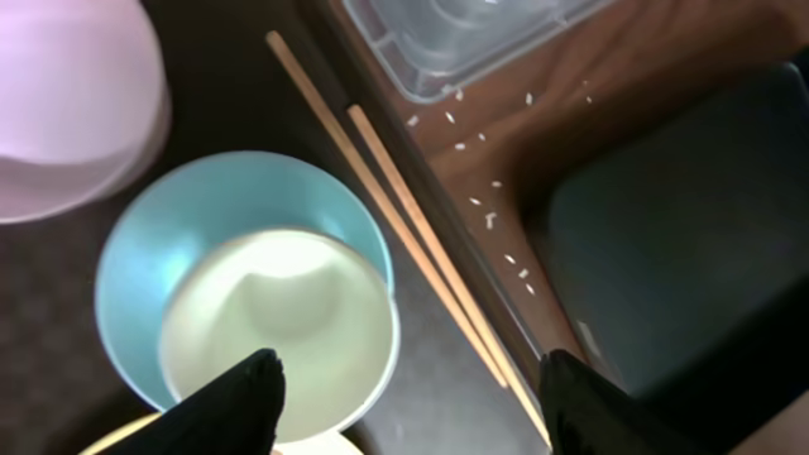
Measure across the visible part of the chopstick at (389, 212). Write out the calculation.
Real size ~ 24.1 cm
Edges: (270, 32), (505, 385)
Apparent size = sqrt((505 - 270)**2 + (385 - 32)**2) = 424 px
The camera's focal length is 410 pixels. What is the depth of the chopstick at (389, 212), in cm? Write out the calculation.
Distance = focal length * real size / apparent size = 410 * 24.1 / 424 = 23.3 cm
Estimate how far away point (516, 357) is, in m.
0.248
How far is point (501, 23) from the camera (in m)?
0.239
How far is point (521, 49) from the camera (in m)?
0.246
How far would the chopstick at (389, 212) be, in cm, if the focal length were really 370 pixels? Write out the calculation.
Distance = focal length * real size / apparent size = 370 * 24.1 / 424 = 21.0 cm
